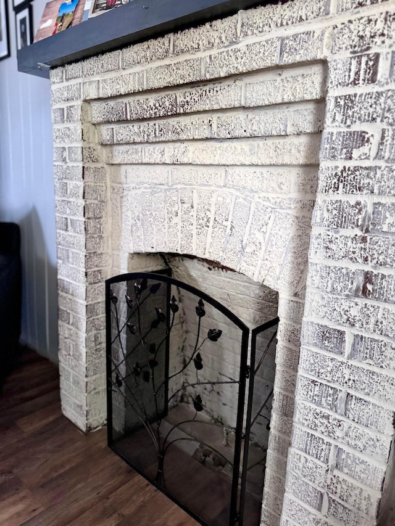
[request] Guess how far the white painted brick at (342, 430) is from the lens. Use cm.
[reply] About 109.7 centimeters
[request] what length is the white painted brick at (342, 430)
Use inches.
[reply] About 8.5 inches
